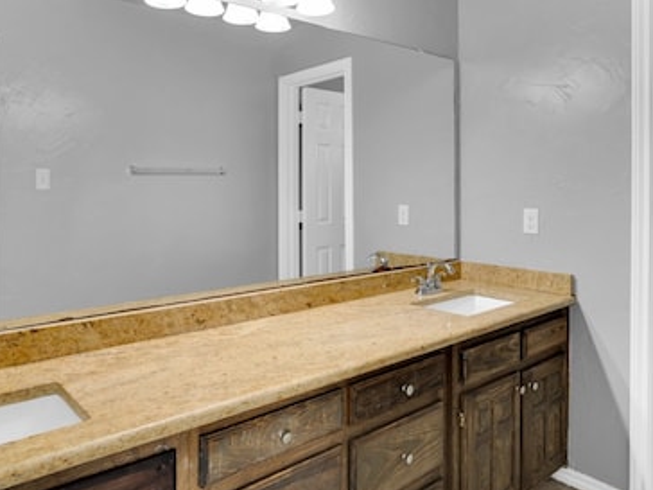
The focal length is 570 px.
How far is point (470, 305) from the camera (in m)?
2.449
